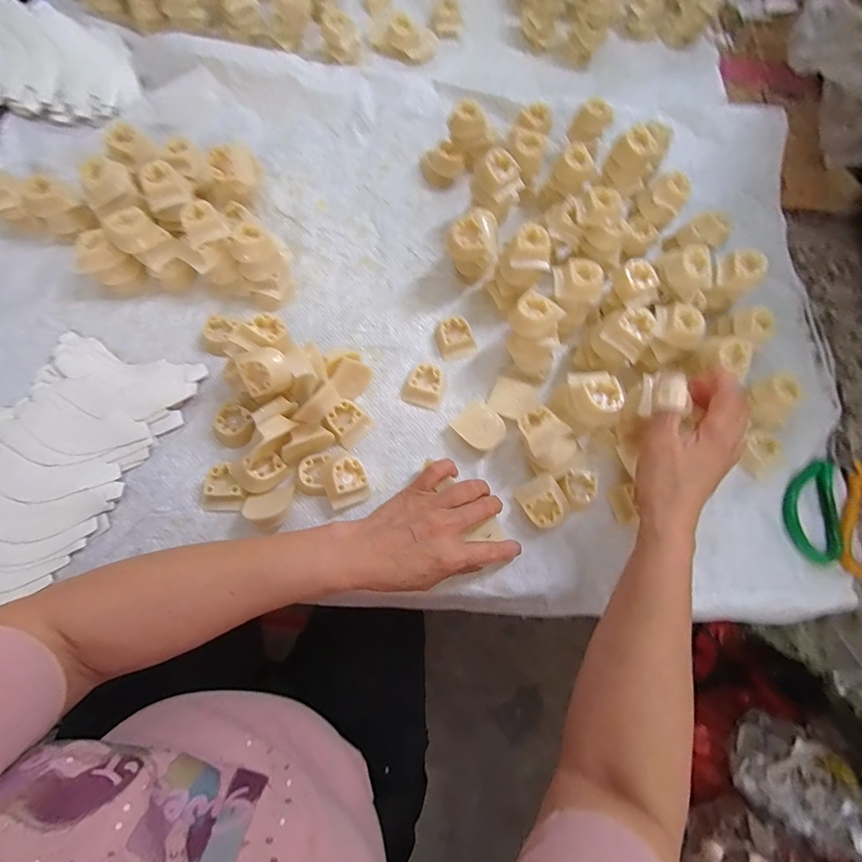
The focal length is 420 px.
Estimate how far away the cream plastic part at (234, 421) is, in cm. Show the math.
Edge pixels: (234, 401), (234, 447)
Physical size ≈ 4.2 cm
Size in pixels = 447 - 401 = 46 px
Depth = focal length · physical size / size in pixels = 420 · 4.2 / 46 = 38.3 cm
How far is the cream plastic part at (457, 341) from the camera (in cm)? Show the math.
Edge pixels: (447, 318), (460, 357)
Physical size ≈ 4.2 cm
Size in pixels = √((460 - 447)² + (357 - 318)²) = 41 px
Depth = focal length · physical size / size in pixels = 420 · 4.2 / 41 = 43.0 cm
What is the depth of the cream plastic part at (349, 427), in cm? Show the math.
Edge pixels: (332, 408), (361, 438)
Physical size ≈ 3.9 cm
Size in pixels = √((361 - 332)² + (438 - 408)²) = 42 px
Depth = focal length · physical size / size in pixels = 420 · 3.9 / 42 = 39.0 cm
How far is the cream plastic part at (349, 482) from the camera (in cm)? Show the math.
Edge pixels: (346, 454), (346, 508)
Physical size ≈ 4.8 cm
Size in pixels = 508 - 454 = 54 px
Depth = focal length · physical size / size in pixels = 420 · 4.8 / 54 = 37.3 cm
